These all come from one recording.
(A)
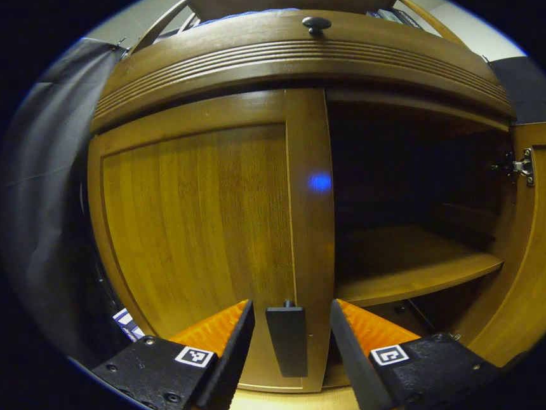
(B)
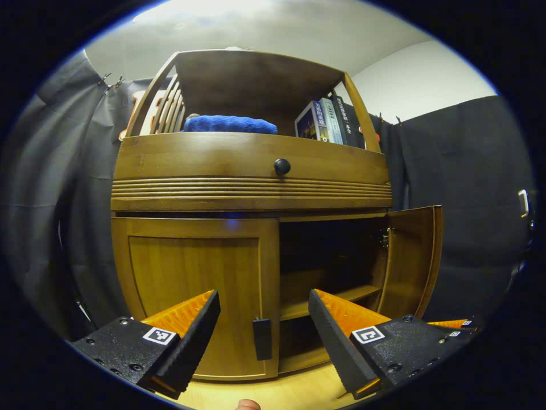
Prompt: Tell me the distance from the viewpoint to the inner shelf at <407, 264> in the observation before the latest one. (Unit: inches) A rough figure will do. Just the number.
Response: 8

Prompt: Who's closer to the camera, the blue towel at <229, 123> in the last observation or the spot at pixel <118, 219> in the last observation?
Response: spot at pixel <118, 219> in the last observation

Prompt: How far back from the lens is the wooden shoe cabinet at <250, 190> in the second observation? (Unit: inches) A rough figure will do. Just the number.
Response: 11

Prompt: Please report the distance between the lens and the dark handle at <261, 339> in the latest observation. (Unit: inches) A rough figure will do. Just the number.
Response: 10

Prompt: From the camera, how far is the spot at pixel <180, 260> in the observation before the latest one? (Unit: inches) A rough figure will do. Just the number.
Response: 7

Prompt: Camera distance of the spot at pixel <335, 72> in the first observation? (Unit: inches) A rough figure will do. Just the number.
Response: 5

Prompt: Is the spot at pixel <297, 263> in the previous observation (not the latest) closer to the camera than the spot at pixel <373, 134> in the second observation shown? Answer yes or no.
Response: Yes

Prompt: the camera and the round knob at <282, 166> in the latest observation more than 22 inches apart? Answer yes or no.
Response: No

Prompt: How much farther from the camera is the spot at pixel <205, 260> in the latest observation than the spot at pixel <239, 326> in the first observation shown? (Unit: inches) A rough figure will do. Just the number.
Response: 6

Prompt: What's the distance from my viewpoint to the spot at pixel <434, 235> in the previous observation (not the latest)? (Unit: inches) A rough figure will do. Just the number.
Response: 11

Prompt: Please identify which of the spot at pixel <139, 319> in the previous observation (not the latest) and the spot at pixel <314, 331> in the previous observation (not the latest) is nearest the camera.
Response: spot at pixel <314, 331> in the previous observation (not the latest)

